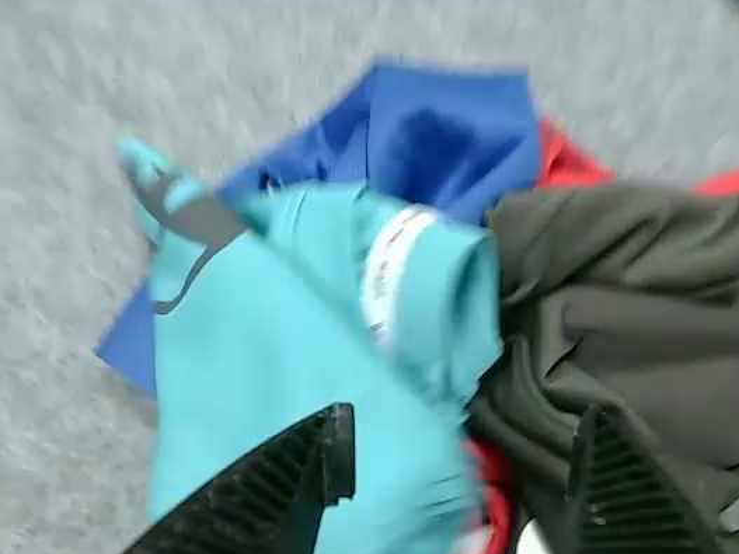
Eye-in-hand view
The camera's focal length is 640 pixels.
the camera and point (x=655, y=49) more than 50 cm apart? (Y/N) -> N
the camera and point (x=110, y=404) more than 20 cm apart? (Y/N) -> Y
the camera and the dark grey shirt at pixel (x=645, y=302) more than 14 cm apart? (Y/N) -> Y
the camera and point (x=539, y=10) more than 76 cm apart? (Y/N) -> N
the camera and point (x=4, y=455) more than 40 cm apart? (Y/N) -> N
the camera and point (x=397, y=58) more than 49 cm apart? (Y/N) -> N
Say the depth of point (x=649, y=159). -> I'd say 30.7 cm.
How far away from the viewer does point (x=515, y=379) sit? -> 21.8 cm, roughly.
